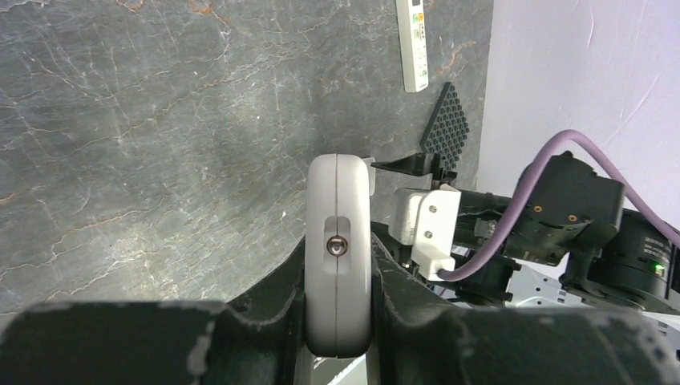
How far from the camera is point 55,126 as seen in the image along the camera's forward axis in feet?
0.634

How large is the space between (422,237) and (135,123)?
0.213 m

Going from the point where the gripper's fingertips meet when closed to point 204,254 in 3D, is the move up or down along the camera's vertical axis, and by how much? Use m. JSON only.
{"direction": "down", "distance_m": 0.031}

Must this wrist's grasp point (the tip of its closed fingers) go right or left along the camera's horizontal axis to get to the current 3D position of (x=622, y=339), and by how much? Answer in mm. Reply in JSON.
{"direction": "right", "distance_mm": 29}

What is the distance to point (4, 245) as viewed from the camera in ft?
0.608

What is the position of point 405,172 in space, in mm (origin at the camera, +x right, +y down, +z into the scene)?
(61, -21, 354)

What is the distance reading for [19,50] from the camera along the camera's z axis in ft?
0.582

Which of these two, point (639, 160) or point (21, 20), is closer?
point (21, 20)

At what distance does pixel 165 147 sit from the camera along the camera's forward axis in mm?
241

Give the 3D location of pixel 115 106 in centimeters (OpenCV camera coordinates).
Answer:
(-14.4, -5.4, 21.3)

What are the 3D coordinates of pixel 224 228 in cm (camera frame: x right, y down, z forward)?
(-10.1, 3.0, 29.1)

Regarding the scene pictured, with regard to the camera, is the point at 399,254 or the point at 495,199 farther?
the point at 495,199

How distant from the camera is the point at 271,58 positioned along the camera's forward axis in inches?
11.72

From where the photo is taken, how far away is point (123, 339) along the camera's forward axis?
3.2 centimetres

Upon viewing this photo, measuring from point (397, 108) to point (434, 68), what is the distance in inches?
4.70

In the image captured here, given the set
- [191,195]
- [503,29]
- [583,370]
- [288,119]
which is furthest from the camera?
[503,29]

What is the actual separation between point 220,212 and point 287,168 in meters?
0.078

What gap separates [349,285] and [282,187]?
25.4 cm

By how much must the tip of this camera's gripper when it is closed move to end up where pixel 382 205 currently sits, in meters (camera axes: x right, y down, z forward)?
(0.053, -0.002, 0.330)

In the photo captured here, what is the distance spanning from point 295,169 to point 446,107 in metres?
0.331

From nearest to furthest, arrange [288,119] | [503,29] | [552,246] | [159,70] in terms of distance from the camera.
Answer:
[159,70] < [552,246] < [288,119] < [503,29]

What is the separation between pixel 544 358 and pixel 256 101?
293 millimetres

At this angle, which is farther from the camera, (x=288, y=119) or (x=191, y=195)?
(x=288, y=119)

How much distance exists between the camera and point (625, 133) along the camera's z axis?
2.104 ft

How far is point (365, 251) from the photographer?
9.1 cm

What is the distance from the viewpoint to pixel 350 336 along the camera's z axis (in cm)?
8.5

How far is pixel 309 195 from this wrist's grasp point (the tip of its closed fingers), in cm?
5.7
